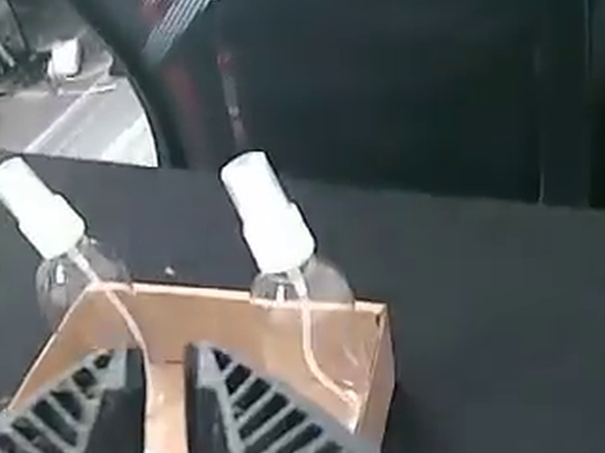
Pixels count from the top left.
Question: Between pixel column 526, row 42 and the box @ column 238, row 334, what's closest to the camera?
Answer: box @ column 238, row 334

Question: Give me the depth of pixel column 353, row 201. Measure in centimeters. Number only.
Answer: 48.4

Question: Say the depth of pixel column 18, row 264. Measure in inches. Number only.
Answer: 19.9

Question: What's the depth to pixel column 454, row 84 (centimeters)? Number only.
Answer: 58.8

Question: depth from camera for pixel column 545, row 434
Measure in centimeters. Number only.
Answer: 36.0

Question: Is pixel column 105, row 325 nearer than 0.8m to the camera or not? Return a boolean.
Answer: True

